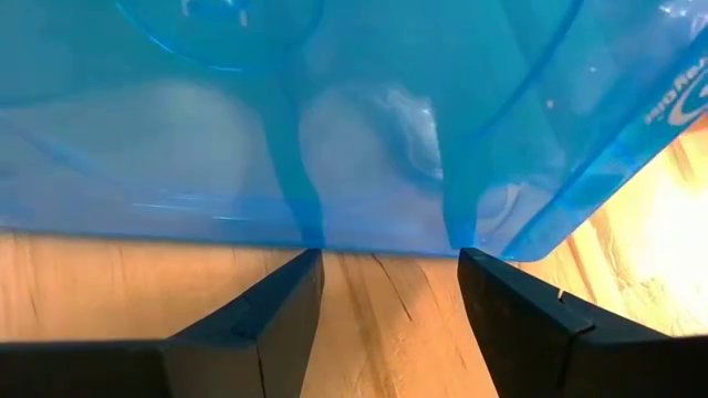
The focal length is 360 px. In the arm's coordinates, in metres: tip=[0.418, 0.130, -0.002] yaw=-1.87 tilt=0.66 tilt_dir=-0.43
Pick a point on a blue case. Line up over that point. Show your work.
Blue case: at (412, 126)
Going straight down, the gripper lands at: (392, 262)
Error right in the image ≈ -0.004 m
Error up in the image ≈ 0.024 m
Image right, in the arm's axes = (cos(yaw), sin(yaw)) = (cos(-1.87), sin(-1.87)) = (-0.295, -0.956)
Image up, in the arm's axes = (-sin(yaw), cos(yaw)) = (0.956, -0.295)
Move = error right × image right + error up × image up = -0.004 × (-0.295, -0.956) + 0.024 × (0.956, -0.295) = (0.024, -0.003) m
Goal = tip + move = (0.418, 0.130) + (0.024, -0.003) = (0.442, 0.127) m
Distance to move = √(0.024² + (-0.003)²) = 0.024 m
Lined up already (within 0.02 m)? 0.024 ≥ 0.02, so no
